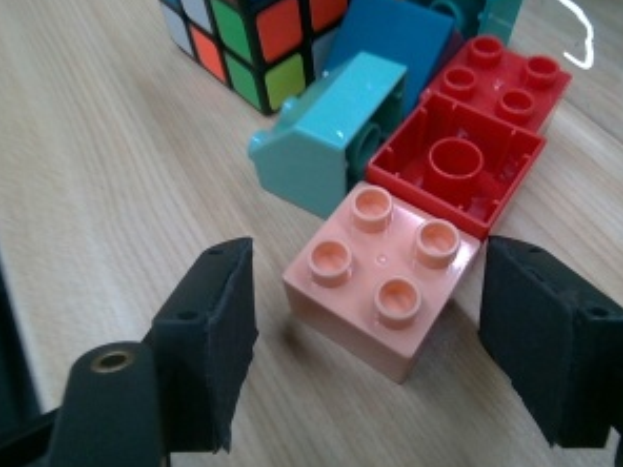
<question>The pink brick seen at (379, 278): how wide? Report lengths in mm. No need to be exact. Say it as you would aloud.</question>
<answer>thirty millimetres</answer>
<question>How much is the distance from the red brick seen at (453, 169) to the pink brick seen at (379, 278)? Report lengths in mm. No need to be exact. Say it as you would aloud.</question>
<answer>thirty-eight millimetres</answer>
